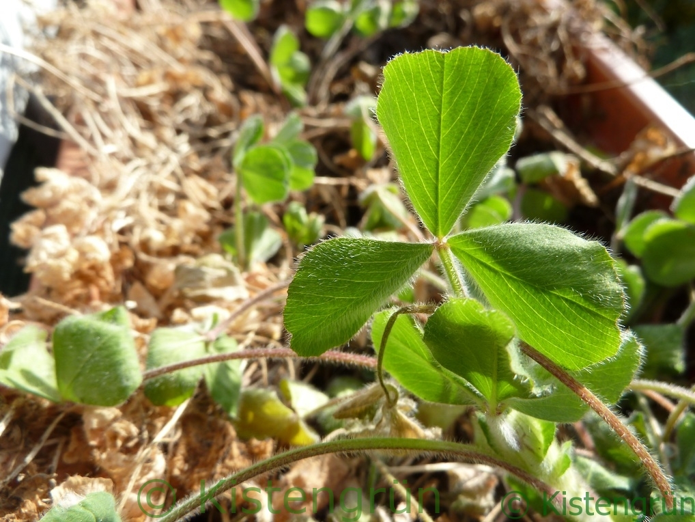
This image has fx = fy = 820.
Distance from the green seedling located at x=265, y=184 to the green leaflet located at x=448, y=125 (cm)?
About 4.4 cm
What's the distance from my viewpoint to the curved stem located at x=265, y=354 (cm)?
About 9.2 cm
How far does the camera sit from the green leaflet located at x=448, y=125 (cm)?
About 7.6 cm
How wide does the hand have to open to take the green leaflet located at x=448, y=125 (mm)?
About 13 mm
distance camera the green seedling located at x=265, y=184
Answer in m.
About 0.114 m
